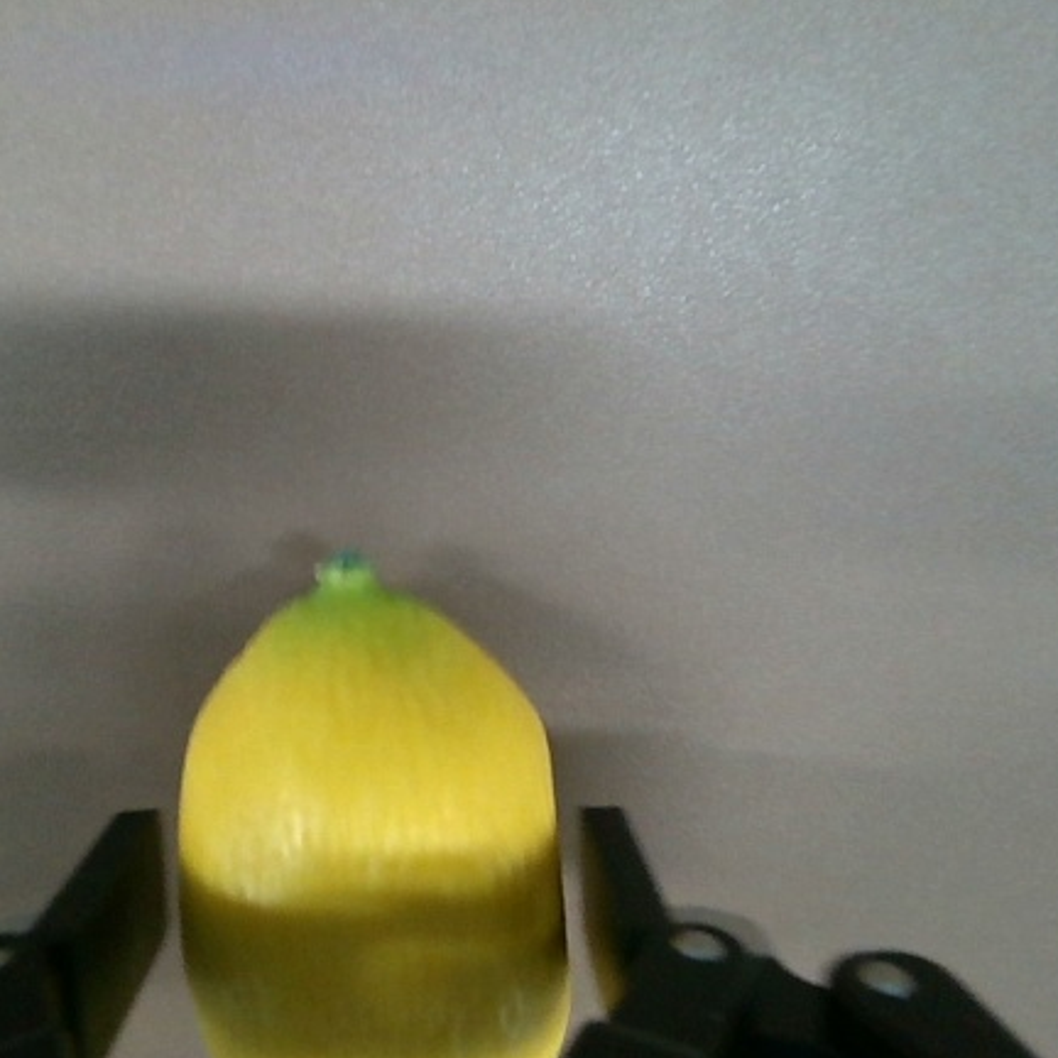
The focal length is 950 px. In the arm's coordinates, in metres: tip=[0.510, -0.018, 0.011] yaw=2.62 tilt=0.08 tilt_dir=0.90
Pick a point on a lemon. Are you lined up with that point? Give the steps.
Lemon: pixel (371, 787)
Where the gripper would land: (372, 841)
Error right in the picture ~ 0.003 m
Error up in the picture ~ 0.029 m
Picture right, in the arm's axes = (cos(yaw), sin(yaw)) = (cos(2.62), sin(2.62)) = (-0.867, 0.498)
Picture up, in the arm's axes = (-sin(yaw), cos(yaw)) = (-0.498, -0.867)
Move = error right * picture right + error up * picture up = 0.003 * (-0.867, 0.498) + 0.029 * (-0.498, -0.867) = (-0.017, -0.024) m
New position = tip + move = (0.510, -0.018) + (-0.017, -0.024) = (0.493, -0.042) m
Distance to move = sqrt((-0.017)**2 + (-0.024)**2) = 0.029 m
Lined up (within 0.02 m)? 0.029 >= 0.02, so no
